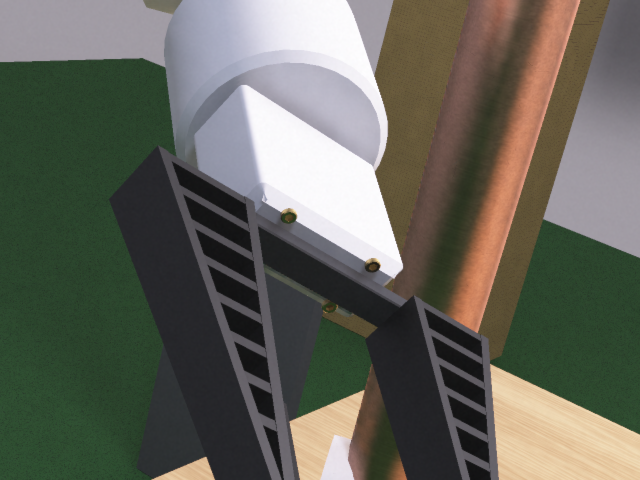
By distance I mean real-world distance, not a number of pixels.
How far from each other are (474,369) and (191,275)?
0.12 metres

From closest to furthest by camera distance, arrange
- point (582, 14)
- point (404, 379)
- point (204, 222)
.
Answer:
1. point (204, 222)
2. point (404, 379)
3. point (582, 14)

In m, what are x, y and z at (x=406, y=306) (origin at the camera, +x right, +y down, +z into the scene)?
(0.027, 0.020, 0.410)

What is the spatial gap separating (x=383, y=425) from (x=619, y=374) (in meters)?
3.54

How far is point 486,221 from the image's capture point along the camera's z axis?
613 mm

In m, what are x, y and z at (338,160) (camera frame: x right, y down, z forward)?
(0.006, -0.026, 0.436)

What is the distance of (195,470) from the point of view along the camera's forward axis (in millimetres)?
1062

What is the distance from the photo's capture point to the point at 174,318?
1.101 feet

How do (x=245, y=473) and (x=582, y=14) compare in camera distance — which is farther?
(x=582, y=14)

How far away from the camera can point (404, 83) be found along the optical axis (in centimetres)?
367.9

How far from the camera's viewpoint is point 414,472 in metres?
0.37

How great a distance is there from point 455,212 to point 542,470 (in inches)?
25.86

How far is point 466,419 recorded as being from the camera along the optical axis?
391 mm

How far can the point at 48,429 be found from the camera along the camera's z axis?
2.92 metres

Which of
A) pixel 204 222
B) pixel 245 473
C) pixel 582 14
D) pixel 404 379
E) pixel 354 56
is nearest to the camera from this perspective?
pixel 245 473

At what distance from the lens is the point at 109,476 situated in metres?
2.79

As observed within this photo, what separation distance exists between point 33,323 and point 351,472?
111.36 inches

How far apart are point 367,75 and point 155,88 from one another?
5822mm

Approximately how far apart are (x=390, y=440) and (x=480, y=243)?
0.12 m

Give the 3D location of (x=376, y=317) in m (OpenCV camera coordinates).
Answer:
(0.018, 0.024, 0.414)

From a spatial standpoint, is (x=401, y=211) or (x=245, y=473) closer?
(x=245, y=473)

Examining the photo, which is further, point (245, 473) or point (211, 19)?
point (211, 19)

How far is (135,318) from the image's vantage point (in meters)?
3.60
